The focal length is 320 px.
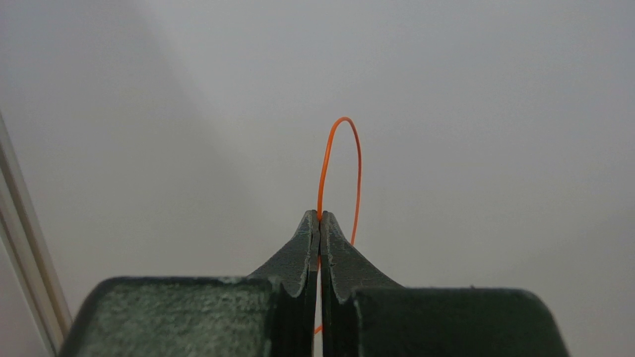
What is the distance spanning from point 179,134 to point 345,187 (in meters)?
0.185

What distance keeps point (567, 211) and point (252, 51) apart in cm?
31.7

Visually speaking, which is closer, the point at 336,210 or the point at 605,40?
the point at 605,40

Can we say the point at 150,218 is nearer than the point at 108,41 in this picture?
No

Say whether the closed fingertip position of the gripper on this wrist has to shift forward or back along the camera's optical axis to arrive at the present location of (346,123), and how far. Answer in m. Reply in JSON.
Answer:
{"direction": "forward", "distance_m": 0.149}

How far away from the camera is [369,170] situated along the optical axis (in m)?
0.310

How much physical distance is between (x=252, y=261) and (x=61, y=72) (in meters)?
0.297

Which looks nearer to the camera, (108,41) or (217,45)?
(217,45)

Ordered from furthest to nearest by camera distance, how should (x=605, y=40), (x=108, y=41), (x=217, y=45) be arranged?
(x=108, y=41) > (x=217, y=45) > (x=605, y=40)

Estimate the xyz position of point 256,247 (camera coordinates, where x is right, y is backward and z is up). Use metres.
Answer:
(-0.076, -0.377, -0.077)

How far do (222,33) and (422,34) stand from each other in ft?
0.582

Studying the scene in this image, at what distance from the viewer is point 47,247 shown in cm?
46.8

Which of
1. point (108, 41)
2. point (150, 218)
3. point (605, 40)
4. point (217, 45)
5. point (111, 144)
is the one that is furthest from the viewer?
point (150, 218)

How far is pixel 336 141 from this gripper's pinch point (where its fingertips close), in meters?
0.169

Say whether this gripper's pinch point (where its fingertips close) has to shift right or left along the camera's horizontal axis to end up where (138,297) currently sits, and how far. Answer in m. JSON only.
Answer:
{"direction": "left", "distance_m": 0.018}

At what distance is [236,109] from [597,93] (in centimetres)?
30.6

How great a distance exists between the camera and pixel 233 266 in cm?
39.6

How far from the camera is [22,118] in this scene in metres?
0.385

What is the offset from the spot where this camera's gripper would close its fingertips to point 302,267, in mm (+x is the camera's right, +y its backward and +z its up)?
(-4, 66, -3)

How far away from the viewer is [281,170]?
13.06 inches

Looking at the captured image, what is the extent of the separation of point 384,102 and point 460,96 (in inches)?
2.47

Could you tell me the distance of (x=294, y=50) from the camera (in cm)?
28.6

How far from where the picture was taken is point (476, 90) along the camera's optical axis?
0.868 feet

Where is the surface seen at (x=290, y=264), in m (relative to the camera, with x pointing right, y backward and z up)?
(-0.008, -0.085, -0.022)

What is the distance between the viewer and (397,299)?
0.032m

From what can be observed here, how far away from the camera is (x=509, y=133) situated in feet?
0.887

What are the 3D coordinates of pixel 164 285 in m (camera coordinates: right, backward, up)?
(-0.016, -0.033, -0.011)
